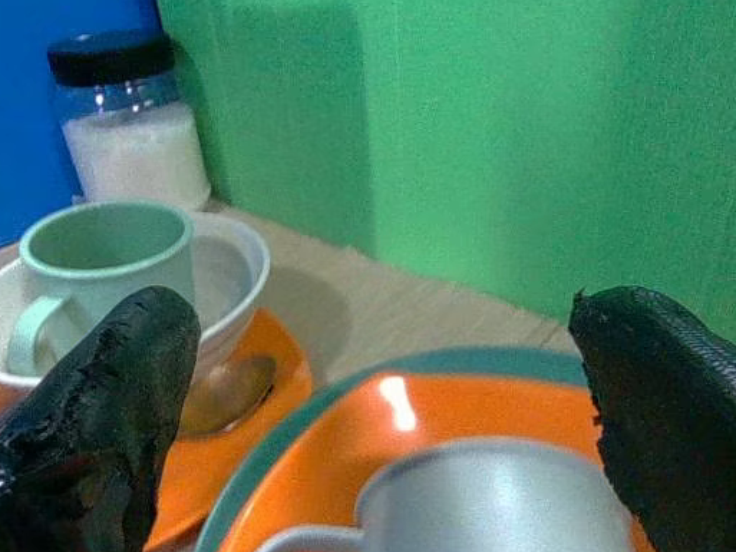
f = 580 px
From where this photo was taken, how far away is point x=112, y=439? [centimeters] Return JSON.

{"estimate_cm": 6.8}

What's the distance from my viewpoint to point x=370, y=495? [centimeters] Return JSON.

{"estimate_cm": 17.9}

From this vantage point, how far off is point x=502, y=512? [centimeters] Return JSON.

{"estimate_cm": 15.6}

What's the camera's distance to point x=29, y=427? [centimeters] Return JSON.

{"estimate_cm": 6.2}

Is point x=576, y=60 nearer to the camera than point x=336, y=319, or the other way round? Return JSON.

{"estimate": "point x=576, y=60"}

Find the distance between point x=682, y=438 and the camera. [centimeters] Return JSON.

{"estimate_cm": 7.5}

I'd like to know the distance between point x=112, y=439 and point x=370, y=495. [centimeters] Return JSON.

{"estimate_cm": 12.4}

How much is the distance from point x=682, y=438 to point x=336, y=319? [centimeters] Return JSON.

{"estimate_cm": 30.5}

